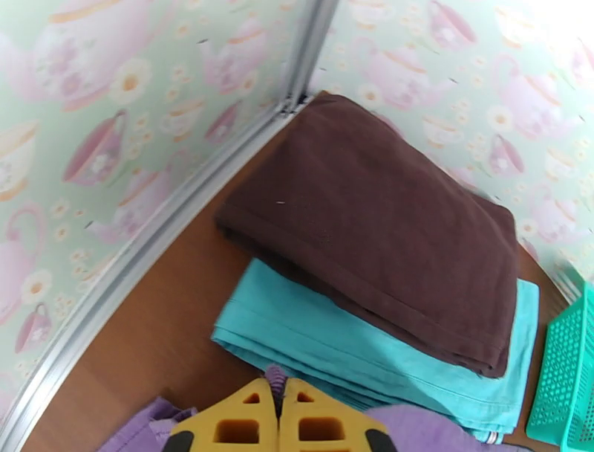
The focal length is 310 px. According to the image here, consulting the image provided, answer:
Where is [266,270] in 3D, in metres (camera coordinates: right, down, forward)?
(-0.016, 0.032, 0.282)

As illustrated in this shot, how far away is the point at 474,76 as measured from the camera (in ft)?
0.914

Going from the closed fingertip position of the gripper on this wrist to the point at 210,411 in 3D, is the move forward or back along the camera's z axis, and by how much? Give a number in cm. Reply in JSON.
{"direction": "back", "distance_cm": 1.9}

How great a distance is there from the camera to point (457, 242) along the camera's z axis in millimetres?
289

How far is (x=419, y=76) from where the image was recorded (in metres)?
0.327

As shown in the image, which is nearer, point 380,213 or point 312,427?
point 312,427

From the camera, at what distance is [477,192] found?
395 mm

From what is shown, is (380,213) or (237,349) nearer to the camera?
(237,349)

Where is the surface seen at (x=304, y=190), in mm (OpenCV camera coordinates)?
(17, -38, 273)

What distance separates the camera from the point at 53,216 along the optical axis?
0.190 metres

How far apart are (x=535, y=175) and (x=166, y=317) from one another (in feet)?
1.565

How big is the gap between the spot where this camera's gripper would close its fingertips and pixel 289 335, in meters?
0.167

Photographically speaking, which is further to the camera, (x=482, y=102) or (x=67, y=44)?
(x=482, y=102)

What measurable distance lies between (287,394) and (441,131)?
402 millimetres

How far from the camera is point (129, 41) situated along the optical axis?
0.518 feet

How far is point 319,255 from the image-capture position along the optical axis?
0.257m

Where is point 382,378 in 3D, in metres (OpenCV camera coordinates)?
(0.087, 0.128, 0.247)

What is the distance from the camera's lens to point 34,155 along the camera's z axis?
144 mm

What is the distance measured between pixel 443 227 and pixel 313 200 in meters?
0.144

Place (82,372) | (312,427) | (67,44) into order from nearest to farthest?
(312,427) → (67,44) → (82,372)

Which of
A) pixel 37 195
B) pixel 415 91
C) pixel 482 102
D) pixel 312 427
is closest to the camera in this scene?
pixel 312 427

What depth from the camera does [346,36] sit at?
33.7 centimetres

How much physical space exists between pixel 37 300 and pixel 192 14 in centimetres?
27.9

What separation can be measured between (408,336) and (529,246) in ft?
1.081

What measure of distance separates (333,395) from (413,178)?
0.233m

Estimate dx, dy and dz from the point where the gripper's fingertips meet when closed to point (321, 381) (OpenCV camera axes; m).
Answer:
(0.030, 0.077, 0.156)

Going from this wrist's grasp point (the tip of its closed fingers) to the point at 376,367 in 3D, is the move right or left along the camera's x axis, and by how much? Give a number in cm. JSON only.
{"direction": "right", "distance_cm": 7.9}
